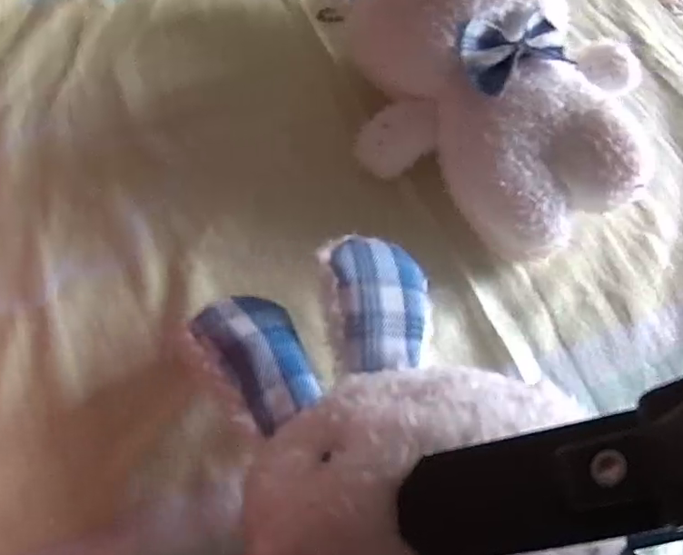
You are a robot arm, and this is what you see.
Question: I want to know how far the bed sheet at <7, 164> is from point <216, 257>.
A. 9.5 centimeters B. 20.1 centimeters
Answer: A

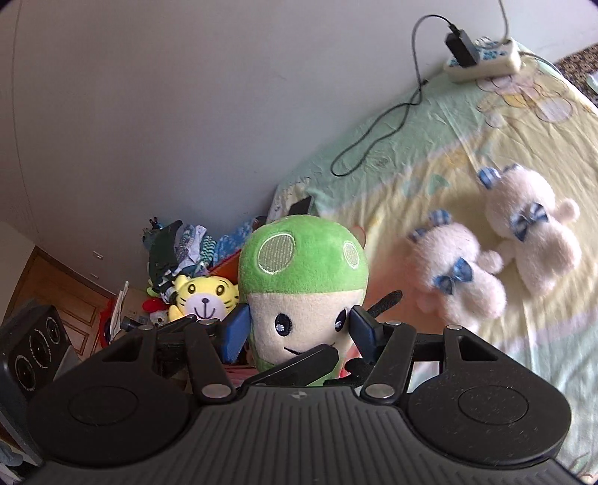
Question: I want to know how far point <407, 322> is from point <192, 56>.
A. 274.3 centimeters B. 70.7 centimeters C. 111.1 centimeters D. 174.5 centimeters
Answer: B

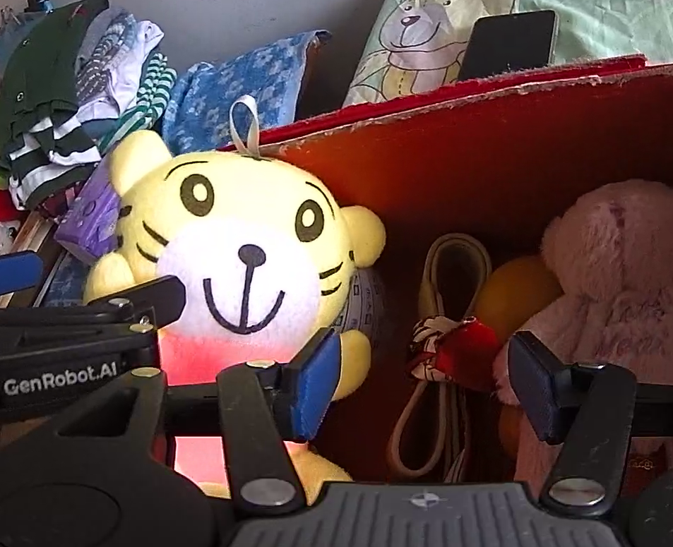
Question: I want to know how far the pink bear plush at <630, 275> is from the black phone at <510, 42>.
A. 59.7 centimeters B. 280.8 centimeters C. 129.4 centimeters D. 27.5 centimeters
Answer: D

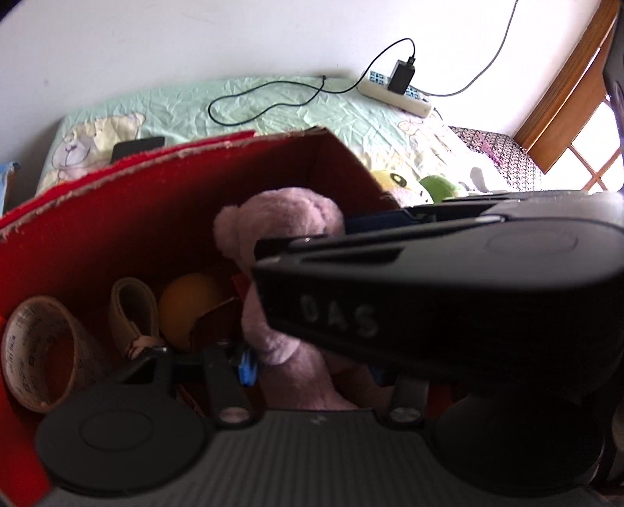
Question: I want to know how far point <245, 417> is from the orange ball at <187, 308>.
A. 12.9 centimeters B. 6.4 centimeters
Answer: A

